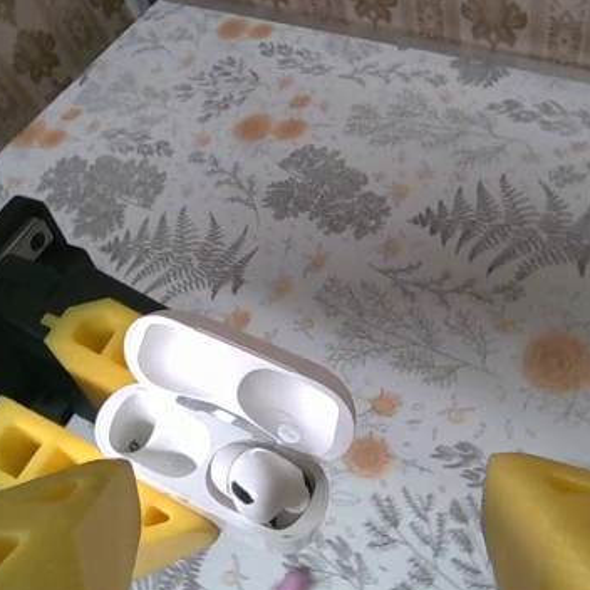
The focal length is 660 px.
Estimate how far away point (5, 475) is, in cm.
15.3
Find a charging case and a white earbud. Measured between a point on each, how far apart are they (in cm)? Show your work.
Charging case: pixel (215, 388), depth: about 15.6 cm
White earbud: pixel (267, 488), depth: about 14.2 cm
Gap across the image: about 2.3 cm
Depth gap = 15.6 - 14.2 = 1.4 cm
Total distance = sqrt(gap across the image^2 + depth gap^2) = sqrt(2.3^2 + 1.4^2) = 2.7 cm
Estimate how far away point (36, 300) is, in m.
0.18
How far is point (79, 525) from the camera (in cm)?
7.2
